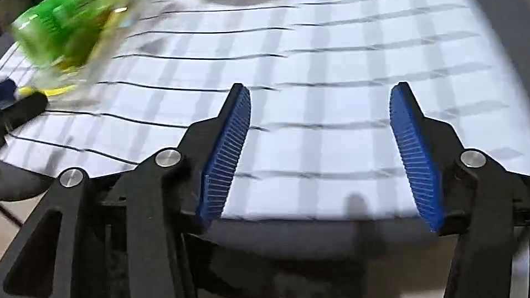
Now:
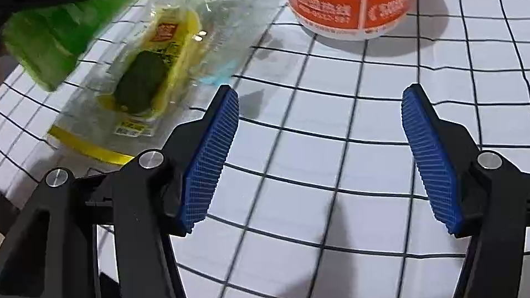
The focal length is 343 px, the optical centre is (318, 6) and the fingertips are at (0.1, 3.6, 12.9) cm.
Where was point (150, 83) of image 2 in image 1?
[89, 46]
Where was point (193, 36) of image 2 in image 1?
[116, 10]
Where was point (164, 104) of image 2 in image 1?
[95, 57]
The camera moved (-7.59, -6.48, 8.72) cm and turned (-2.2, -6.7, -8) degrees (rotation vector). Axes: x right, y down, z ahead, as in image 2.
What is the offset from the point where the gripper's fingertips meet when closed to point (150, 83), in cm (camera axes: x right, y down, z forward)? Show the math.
Match in image 1: (89, 46)
Lens distortion: too large to triangulate
Depth ≈ 24.6 cm
Right of the camera ≈ -13.4 cm
Down from the camera ≈ 6.2 cm
From the fingertips = (right, down, depth) - fingertips = (-13.4, 6.2, 24.6) - (0.1, 3.6, 12.9) = (-13.5, 2.6, 11.7) cm
Would closing now pinch that exact spot? no
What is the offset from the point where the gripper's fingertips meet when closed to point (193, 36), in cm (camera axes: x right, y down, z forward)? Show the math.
Match in image 1: (116, 10)
Lens distortion: too large to triangulate
Depth ≈ 28.9 cm
Right of the camera ≈ -11.1 cm
Down from the camera ≈ 2.6 cm
From the fingertips = (right, down, depth) - fingertips = (-11.1, 2.6, 28.9) - (0.1, 3.6, 12.9) = (-11.2, -1.0, 16.0) cm
Would closing now pinch that exact spot? no
